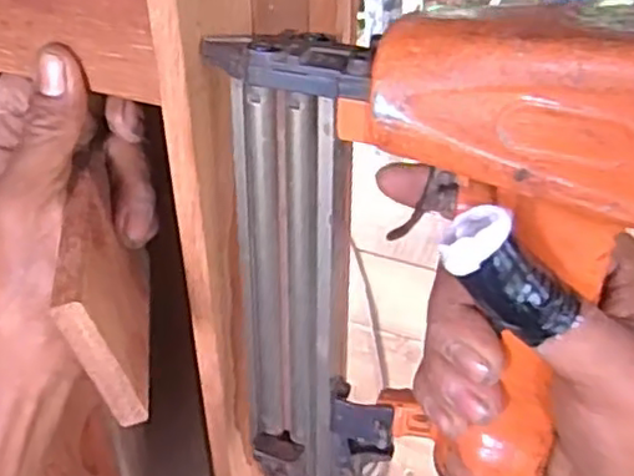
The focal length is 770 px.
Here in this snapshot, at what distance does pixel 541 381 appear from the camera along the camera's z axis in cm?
27.8

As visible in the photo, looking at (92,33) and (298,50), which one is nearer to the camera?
(298,50)

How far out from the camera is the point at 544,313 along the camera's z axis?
23.8 cm

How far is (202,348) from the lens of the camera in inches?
14.24

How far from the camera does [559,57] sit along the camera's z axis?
0.676 feet

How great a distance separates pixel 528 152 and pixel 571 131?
13 mm

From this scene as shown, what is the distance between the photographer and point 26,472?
325mm

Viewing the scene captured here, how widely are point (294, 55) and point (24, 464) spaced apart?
0.675 ft

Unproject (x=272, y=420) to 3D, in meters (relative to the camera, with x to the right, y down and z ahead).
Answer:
(-0.021, 0.083, 0.354)

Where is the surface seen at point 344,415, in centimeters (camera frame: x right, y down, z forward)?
(1.2, 7.6, 33.8)

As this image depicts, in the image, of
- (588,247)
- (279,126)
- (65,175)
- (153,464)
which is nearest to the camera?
(588,247)

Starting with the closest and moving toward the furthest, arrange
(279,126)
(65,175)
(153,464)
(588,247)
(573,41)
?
(573,41), (588,247), (279,126), (65,175), (153,464)

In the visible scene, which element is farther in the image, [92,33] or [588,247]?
[92,33]

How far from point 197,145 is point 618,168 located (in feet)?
0.500

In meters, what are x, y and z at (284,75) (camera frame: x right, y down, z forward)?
(-0.011, -0.055, 0.255)

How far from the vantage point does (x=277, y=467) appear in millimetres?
362

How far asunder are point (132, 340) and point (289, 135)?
10.2cm

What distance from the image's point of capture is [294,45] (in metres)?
0.258

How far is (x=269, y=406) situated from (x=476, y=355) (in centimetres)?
11.6

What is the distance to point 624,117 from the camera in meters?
0.206

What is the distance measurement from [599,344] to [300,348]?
0.127m

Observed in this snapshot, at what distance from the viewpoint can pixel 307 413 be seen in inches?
13.55
